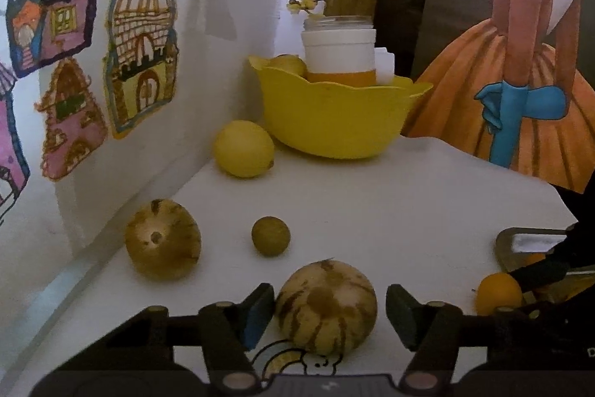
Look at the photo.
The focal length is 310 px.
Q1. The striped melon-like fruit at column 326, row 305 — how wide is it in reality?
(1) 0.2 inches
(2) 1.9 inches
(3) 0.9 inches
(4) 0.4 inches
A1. 2

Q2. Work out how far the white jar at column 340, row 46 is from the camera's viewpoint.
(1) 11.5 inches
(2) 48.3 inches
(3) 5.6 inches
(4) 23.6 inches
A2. 1

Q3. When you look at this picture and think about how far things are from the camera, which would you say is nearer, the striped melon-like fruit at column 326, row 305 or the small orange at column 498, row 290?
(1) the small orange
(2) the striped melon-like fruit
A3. 2

